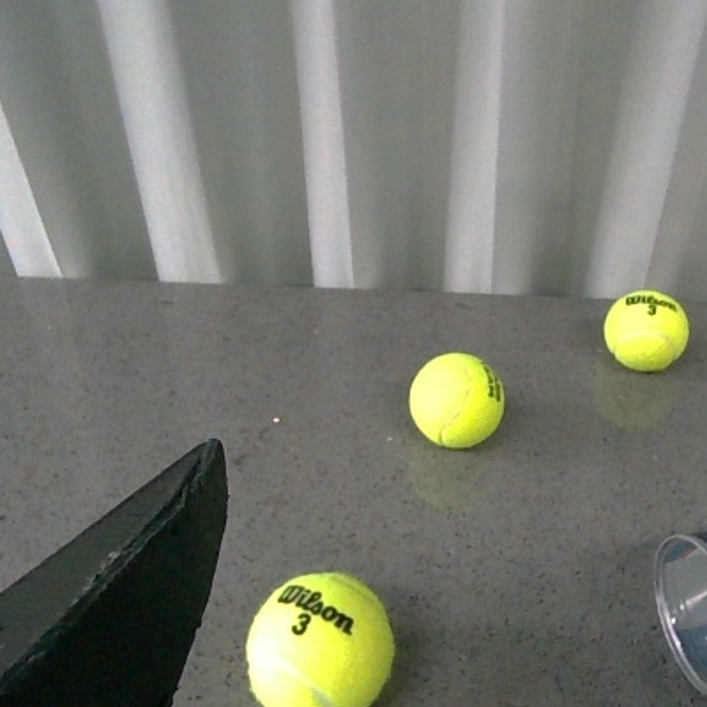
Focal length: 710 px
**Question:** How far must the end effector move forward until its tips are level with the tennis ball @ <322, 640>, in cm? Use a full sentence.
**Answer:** Along the tool axis, the tennis ball @ <322, 640> sits beyond the tool tip by 12.1 centimeters.

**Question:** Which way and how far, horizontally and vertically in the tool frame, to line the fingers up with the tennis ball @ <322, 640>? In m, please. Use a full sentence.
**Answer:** To line the gripper up with the tennis ball @ <322, 640> in its own frame, it should move 0.062 meters left and 0.206 meters down.

